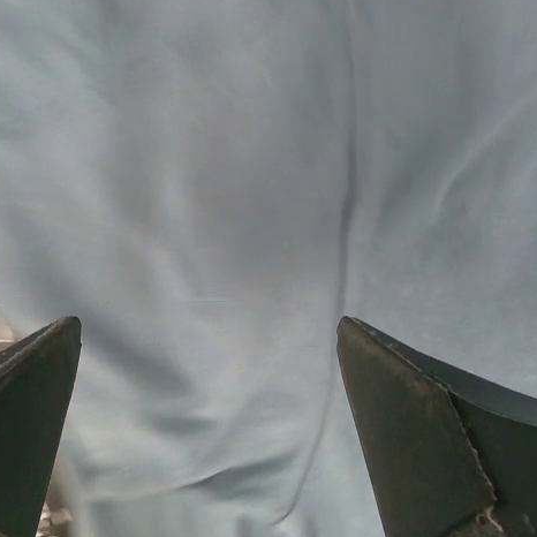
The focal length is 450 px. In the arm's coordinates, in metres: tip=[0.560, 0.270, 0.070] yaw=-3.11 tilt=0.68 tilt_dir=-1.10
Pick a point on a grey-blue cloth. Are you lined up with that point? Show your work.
Grey-blue cloth: pixel (221, 169)
Where the gripper would land if it went straight down: (245, 284)
Error right in the picture ≈ -0.009 m
Error up in the picture ≈ 0.048 m
Picture right, in the arm's axes = (cos(yaw), sin(yaw)) = (cos(-3.11), sin(-3.11)) = (-1.000, -0.032)
Picture up, in the arm's axes = (-sin(yaw), cos(yaw)) = (0.032, -1.000)
Move = error right · picture right + error up · picture up = -0.009 · (-1.000, -0.032) + 0.048 · (0.032, -1.000) = (0.011, -0.048) m
New position = tip + move = (0.560, 0.270) + (0.011, -0.048) = (0.571, 0.222) m
Length of the move = √(0.011² + (-0.048)²) = 0.049 m
Lined up (within 0.02 m)? 0.049 ≥ 0.02, so no
